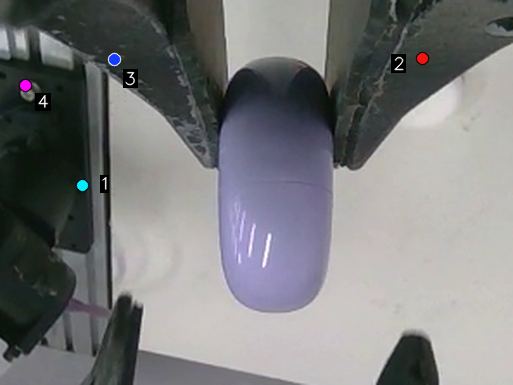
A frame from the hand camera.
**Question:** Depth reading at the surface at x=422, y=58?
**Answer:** 0.086 m or so.

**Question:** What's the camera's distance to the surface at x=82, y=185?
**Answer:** Around 0.533 m.

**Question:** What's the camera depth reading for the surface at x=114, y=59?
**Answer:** That's 0.089 m.

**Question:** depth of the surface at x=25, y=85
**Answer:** The depth is 0.465 m.

